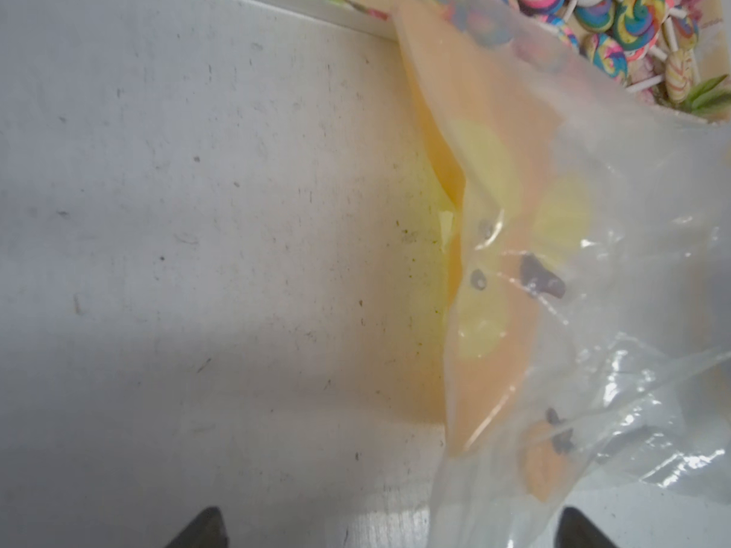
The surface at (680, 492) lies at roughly 7.8in from the camera.
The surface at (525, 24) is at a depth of 7.2in.
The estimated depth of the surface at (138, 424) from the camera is 4.1in.
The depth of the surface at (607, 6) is 8.2in.
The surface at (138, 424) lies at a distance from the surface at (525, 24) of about 8.1in.
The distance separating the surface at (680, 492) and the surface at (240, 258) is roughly 9.1in.
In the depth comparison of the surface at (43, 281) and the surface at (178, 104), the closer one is the surface at (43, 281).
